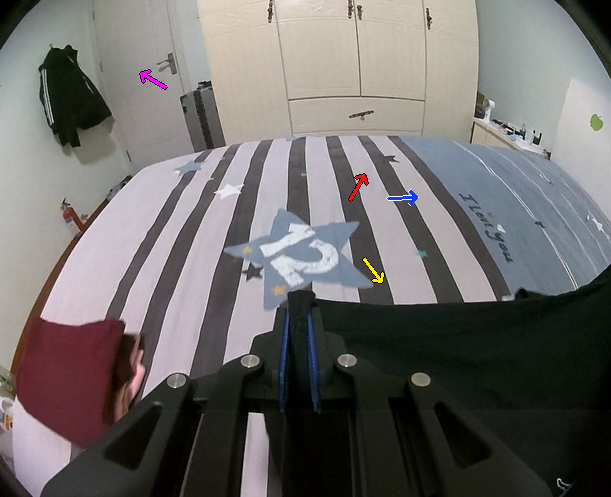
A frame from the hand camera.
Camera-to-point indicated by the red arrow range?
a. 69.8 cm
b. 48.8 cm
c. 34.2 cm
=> b
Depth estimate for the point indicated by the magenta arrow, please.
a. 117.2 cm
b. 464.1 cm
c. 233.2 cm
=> a
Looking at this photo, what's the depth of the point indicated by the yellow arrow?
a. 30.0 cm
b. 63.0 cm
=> a
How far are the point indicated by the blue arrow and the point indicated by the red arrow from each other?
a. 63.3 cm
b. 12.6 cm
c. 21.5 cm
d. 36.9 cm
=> b
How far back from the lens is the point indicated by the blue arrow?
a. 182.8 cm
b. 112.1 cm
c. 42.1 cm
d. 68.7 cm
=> c
